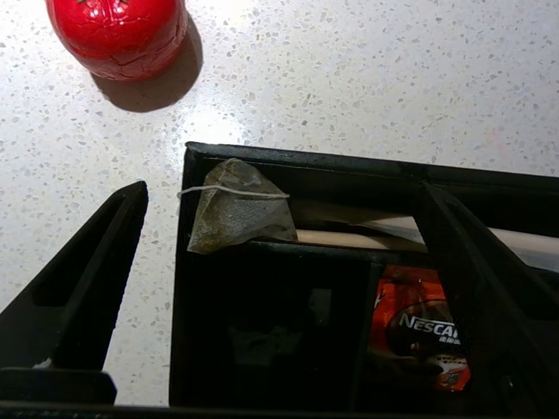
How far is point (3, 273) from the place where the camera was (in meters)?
0.228

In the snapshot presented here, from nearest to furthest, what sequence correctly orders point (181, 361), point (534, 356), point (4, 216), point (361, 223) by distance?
point (534, 356) < point (181, 361) < point (361, 223) < point (4, 216)

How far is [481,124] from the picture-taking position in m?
0.253

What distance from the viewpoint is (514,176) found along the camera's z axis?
0.154 m

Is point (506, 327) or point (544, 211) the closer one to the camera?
point (506, 327)

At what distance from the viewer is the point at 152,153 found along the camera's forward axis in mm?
237

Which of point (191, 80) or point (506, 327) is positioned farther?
point (191, 80)

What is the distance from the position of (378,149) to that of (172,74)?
0.469 ft

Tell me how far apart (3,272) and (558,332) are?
0.277m

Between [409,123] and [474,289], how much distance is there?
179mm

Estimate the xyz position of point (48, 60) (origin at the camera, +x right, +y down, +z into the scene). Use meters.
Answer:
(-0.151, -0.097, 0.235)

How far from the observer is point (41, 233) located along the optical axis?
0.230m

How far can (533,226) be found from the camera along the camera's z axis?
16.9 centimetres

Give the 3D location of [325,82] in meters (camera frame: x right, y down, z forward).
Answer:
(0.029, -0.082, 0.248)

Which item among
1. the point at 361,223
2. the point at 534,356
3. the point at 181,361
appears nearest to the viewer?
the point at 534,356

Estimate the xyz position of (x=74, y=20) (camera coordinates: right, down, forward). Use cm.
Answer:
(-10.1, -9.3, 17.7)

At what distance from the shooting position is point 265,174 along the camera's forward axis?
154mm

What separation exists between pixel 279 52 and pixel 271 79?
0.061 feet

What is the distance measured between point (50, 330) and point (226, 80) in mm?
207

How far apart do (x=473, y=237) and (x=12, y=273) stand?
0.257 meters

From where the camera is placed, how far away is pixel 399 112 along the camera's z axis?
9.86 inches

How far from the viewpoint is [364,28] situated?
24.9 cm

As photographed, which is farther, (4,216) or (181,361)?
(4,216)
